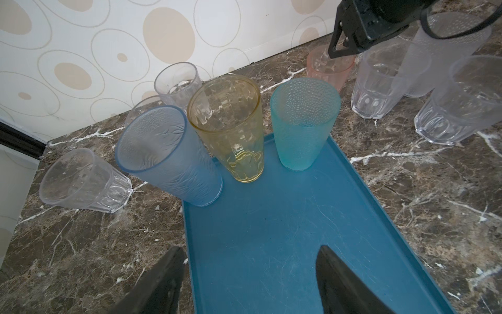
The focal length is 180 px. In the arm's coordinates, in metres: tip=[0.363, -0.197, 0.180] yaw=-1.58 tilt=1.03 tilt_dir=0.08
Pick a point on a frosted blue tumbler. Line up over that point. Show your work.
Frosted blue tumbler: at (176, 167)
Where the gripper would land: (267, 269)
Gap right in the picture ≈ -0.081 m
Gap up in the picture ≈ 0.083 m
Picture right, in the arm's axes = (cos(yaw), sin(yaw)) = (cos(-1.58), sin(-1.58)) = (-0.009, -1.000)
Picture up, in the arm's axes = (-sin(yaw), cos(yaw)) = (1.000, -0.009)
Move = gap right × picture right + gap up × picture up = -0.081 × (-0.009, -1.000) + 0.083 × (1.000, -0.009) = (0.084, 0.080) m
New position = tip + move = (0.363, -0.197) + (0.084, 0.080) = (0.447, -0.117) m
Distance to move = √(0.084² + 0.080²) = 0.116 m
Lined up before moving (within 0.02 m)? 0.116 ≥ 0.02, so no
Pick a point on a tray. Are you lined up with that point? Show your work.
Tray: at (257, 236)
Where the gripper would land: (267, 269)
Gap right in the picture ≈ -0.011 m
Gap up in the picture ≈ 0.038 m
Picture right, in the arm's axes = (cos(yaw), sin(yaw)) = (cos(-1.58), sin(-1.58)) = (-0.009, -1.000)
Picture up, in the arm's axes = (-sin(yaw), cos(yaw)) = (1.000, -0.009)
Move = gap right × picture right + gap up × picture up = -0.011 × (-0.009, -1.000) + 0.038 × (1.000, -0.009) = (0.038, 0.011) m
New position = tip + move = (0.363, -0.197) + (0.038, 0.011) = (0.401, -0.186) m
Distance to move = √(0.038² + 0.011²) = 0.040 m
Lined up (within 0.02 m)? 0.040 ≥ 0.02, so no
